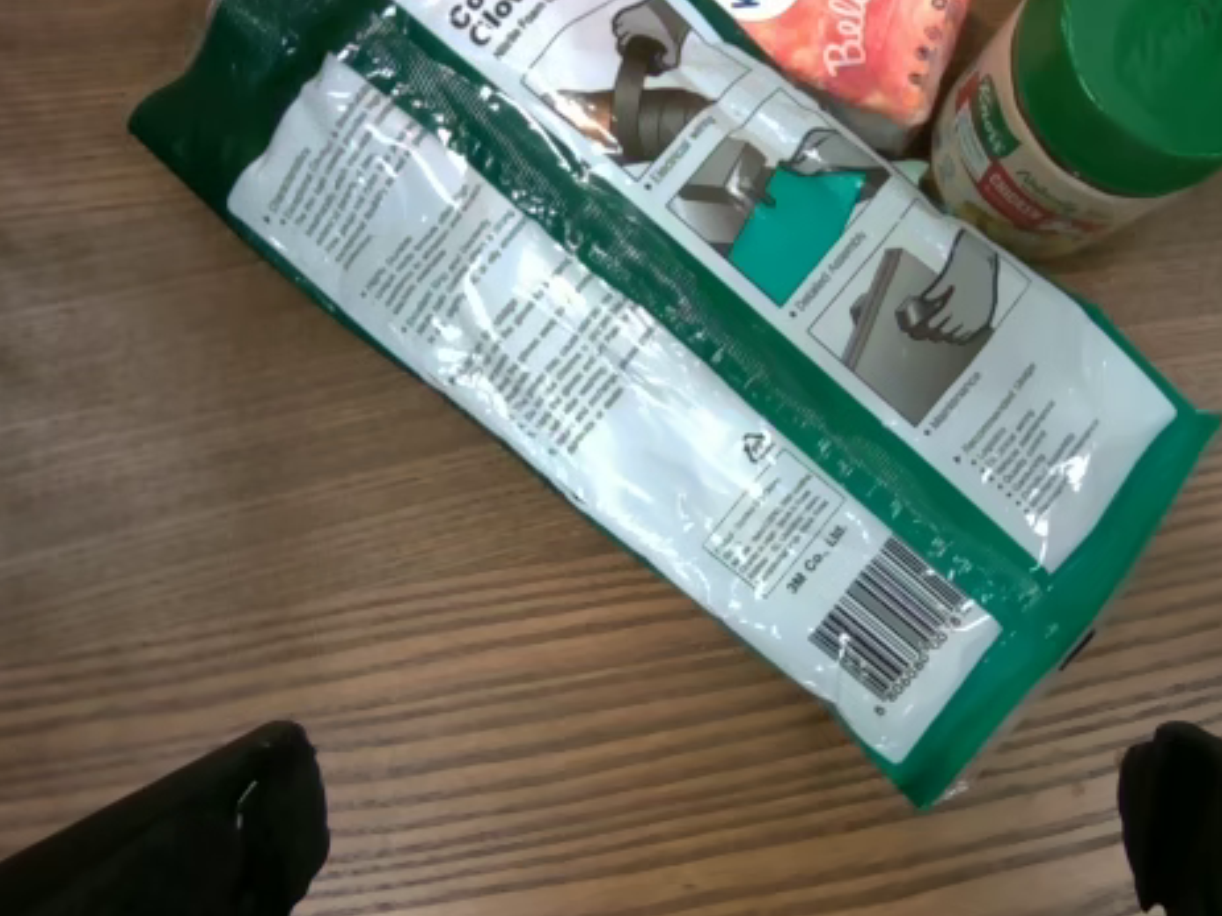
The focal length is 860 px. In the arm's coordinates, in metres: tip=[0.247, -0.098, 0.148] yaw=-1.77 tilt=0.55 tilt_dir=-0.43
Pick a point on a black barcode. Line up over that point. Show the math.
Black barcode: pixel (888, 621)
Spot straight below the gripper: (659, 618)
Offset right in the image ≈ 0.060 m
Offset up in the image ≈ 0.002 m
Image right, in the arm's axes = (cos(yaw), sin(yaw)) = (cos(-1.77), sin(-1.77)) = (-0.198, -0.980)
Image up, in the arm's axes = (-sin(yaw), cos(yaw)) = (0.980, -0.198)
Move = offset right × image right + offset up × image up = 0.060 × (-0.198, -0.980) + 0.002 × (0.980, -0.198) = (-0.010, -0.059) m
Target = tip + move = (0.247, -0.098) + (-0.010, -0.059) = (0.237, -0.157) m
Distance to move = √((-0.010)² + (-0.059)²) = 0.060 m
Lined up to begin with (within 0.02 m)? 0.060 ≥ 0.02, so no
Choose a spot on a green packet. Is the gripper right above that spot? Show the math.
Green packet: pixel (877, 439)
Spot straight below the gripper: (659, 618)
Offset right in the image ≈ 0.054 m
Offset up in the image ≈ 0.050 m
Image right, in the arm's axes = (cos(yaw), sin(yaw)) = (cos(-1.77), sin(-1.77)) = (-0.198, -0.980)
Image up, in the arm's axes = (-sin(yaw), cos(yaw)) = (0.980, -0.198)
Move = offset right × image right + offset up × image up = 0.054 × (-0.198, -0.980) + 0.050 × (0.980, -0.198) = (0.038, -0.063) m
Target = tip + move = (0.247, -0.098) + (0.038, -0.063) = (0.285, -0.161) m
Distance to move = √(0.038² + (-0.063)²) = 0.074 m
Lined up (within 0.02 m)? 0.074 ≥ 0.02, so no
